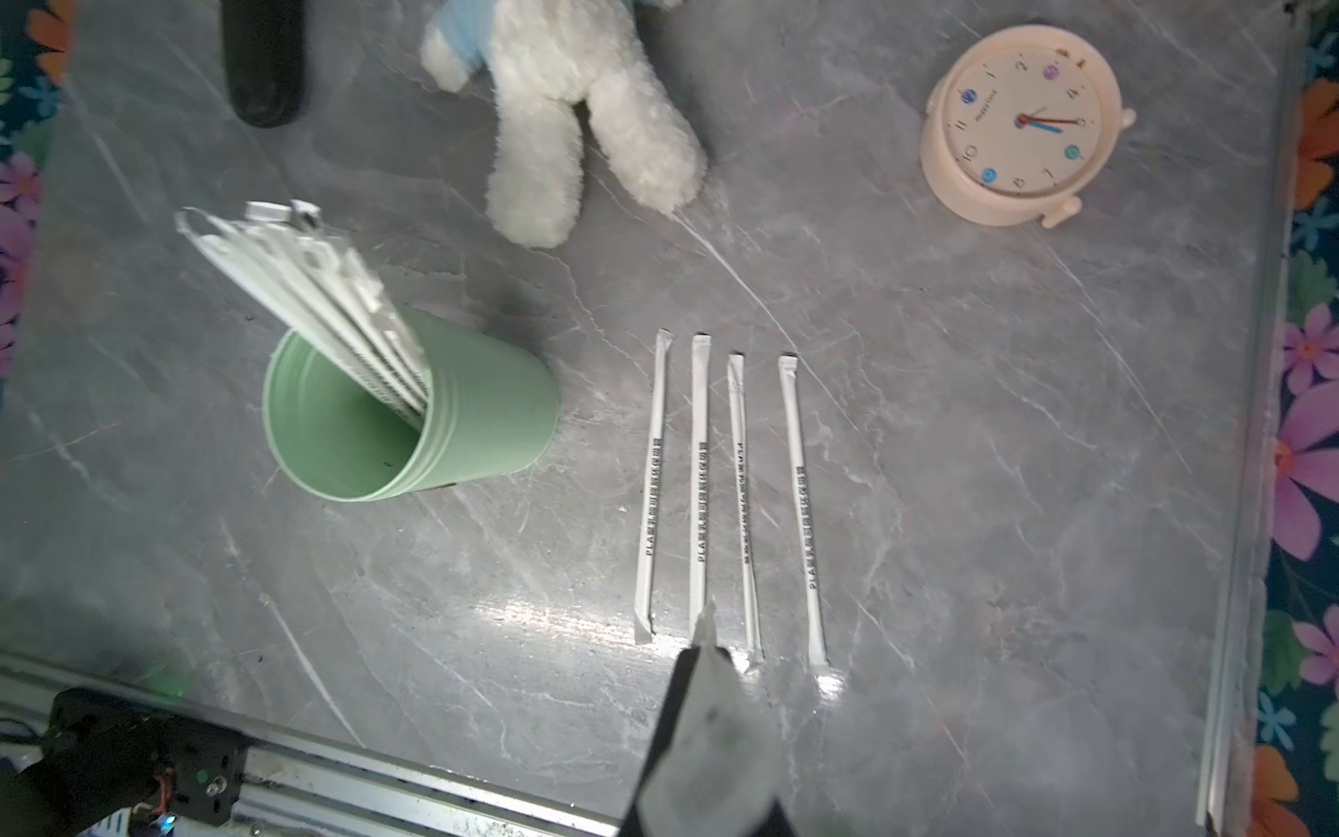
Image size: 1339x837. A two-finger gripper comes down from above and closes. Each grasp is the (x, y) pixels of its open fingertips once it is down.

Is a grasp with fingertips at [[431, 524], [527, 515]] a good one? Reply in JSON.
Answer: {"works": false, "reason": "misses"}

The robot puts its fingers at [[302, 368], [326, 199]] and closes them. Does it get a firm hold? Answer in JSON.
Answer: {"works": true}

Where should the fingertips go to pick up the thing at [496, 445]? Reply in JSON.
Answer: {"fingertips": [[275, 330], [356, 211]]}

